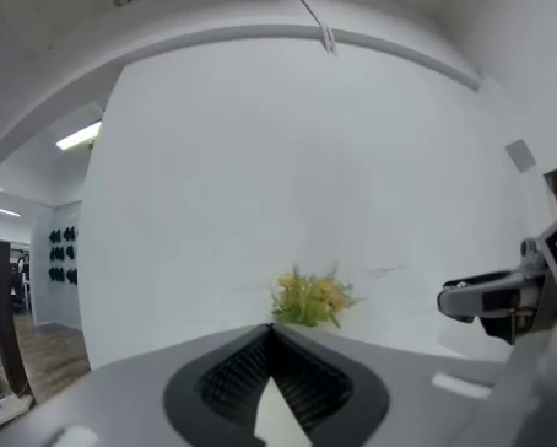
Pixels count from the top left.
### Pixel x=302, y=270 and pixel x=141, y=111: distance, in meters? Digits only.
0.831

### what is distance of pixel x=200, y=217 to the camera
(in meters) Digits only.
0.488

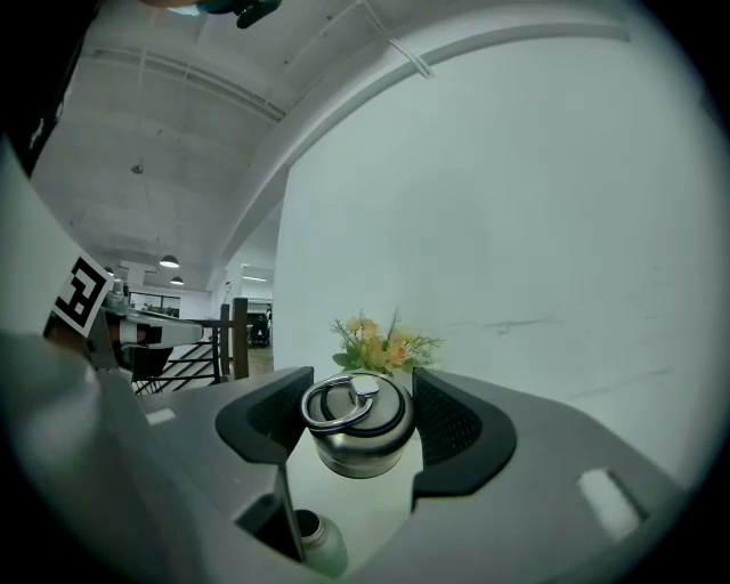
### Pixel x=443, y=136 and pixel x=261, y=245: distance, in meters? Digits only.
4.735

### what is distance of pixel x=260, y=314 to the camera
(in meters) Digits only.
4.499

